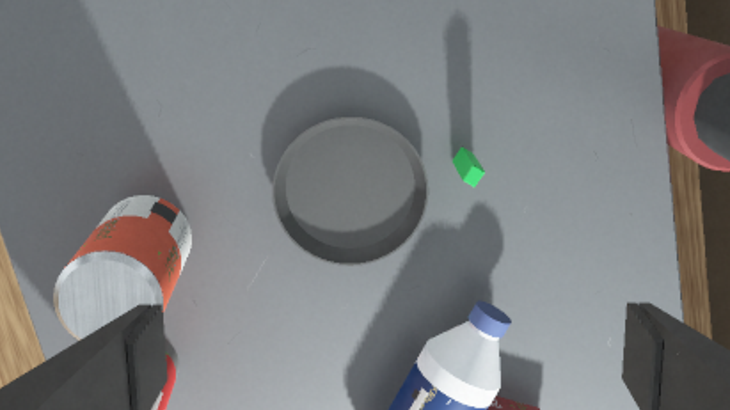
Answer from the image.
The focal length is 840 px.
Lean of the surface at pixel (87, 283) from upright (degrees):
90°
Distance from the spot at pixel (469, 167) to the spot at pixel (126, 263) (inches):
9 inches
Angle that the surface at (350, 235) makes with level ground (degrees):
0°
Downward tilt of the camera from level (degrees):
72°
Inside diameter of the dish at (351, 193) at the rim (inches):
4 inches
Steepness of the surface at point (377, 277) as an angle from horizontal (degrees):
0°
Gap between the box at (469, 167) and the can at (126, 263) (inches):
8 inches
